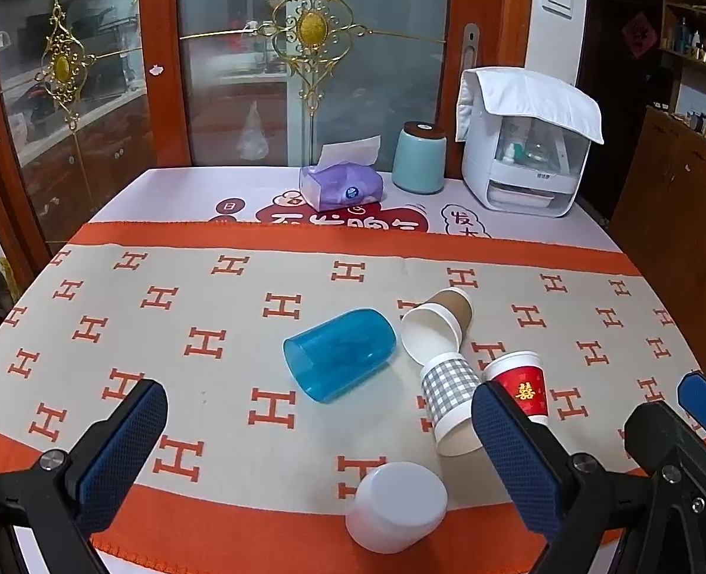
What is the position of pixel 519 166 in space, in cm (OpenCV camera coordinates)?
(33.0, -23.0, 62.9)

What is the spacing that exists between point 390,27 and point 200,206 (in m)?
0.553

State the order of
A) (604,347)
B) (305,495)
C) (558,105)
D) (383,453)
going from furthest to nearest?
(558,105) > (604,347) > (383,453) > (305,495)

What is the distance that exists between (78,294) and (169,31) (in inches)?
23.22

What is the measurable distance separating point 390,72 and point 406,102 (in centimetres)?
8.3

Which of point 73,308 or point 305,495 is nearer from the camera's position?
point 305,495

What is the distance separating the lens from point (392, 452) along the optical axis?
316mm

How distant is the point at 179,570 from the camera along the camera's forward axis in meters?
0.202

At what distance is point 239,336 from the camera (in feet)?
1.336

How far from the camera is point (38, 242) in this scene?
0.924m

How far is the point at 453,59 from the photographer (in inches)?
26.21

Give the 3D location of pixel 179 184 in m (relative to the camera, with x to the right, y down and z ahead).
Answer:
(-0.376, -0.226, 0.705)

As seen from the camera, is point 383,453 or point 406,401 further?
point 406,401

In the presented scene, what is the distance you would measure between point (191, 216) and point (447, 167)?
57.9 centimetres

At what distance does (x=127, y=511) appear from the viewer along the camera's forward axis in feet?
0.753

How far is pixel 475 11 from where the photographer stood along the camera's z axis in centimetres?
58.5

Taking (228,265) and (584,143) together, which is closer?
(228,265)

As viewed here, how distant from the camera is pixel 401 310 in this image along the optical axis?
467 millimetres

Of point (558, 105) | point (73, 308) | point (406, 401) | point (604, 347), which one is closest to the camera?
point (406, 401)

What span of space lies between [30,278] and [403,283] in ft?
4.424

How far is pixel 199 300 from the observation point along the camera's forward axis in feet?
1.461

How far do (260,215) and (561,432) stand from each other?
0.570m

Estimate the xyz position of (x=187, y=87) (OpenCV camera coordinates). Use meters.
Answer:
(-0.370, -0.464, 0.682)
